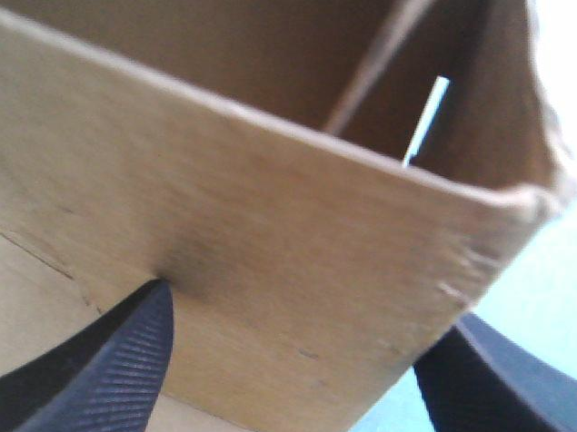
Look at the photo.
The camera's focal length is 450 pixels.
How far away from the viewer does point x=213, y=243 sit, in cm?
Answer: 9.7 centimetres
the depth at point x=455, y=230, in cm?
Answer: 6.7 centimetres
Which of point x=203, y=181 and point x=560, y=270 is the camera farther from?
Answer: Point x=560, y=270
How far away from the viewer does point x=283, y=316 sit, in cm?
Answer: 10.9 centimetres
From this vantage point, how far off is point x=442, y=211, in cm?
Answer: 6.5 centimetres
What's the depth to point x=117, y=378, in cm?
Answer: 8.9 centimetres
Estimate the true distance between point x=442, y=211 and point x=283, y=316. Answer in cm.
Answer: 5.6 centimetres
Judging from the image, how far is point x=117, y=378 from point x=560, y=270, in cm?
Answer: 24.7 centimetres
